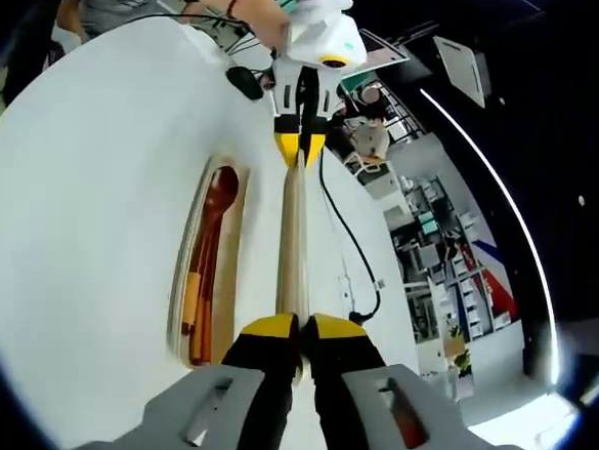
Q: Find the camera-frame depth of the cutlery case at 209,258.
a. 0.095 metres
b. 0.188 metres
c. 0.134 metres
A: b.
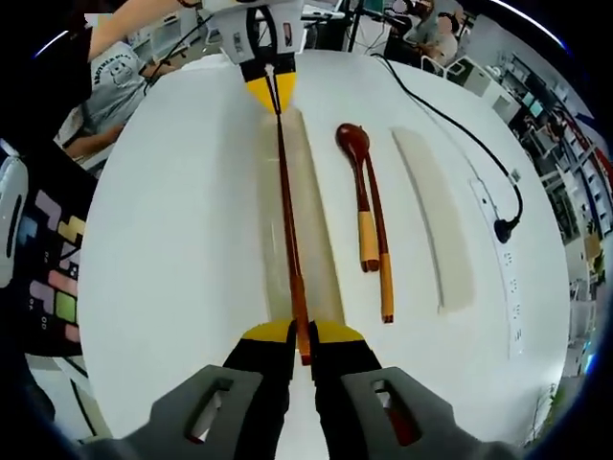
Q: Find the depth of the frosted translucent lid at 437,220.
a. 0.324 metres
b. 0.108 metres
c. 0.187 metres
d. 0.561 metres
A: c.
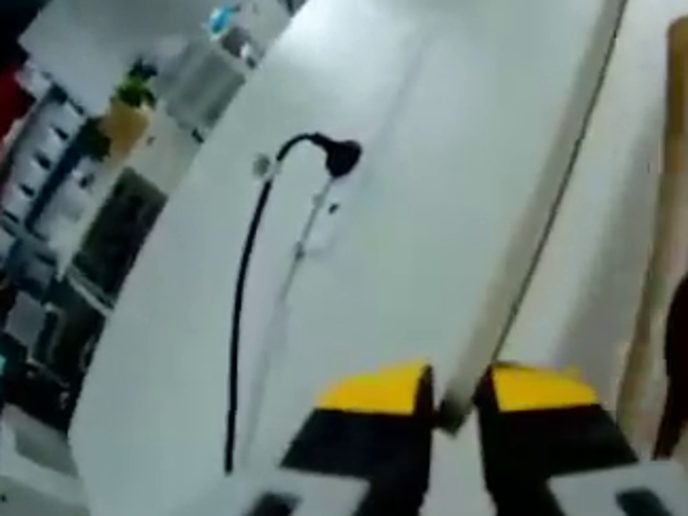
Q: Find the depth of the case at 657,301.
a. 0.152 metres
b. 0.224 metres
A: a.
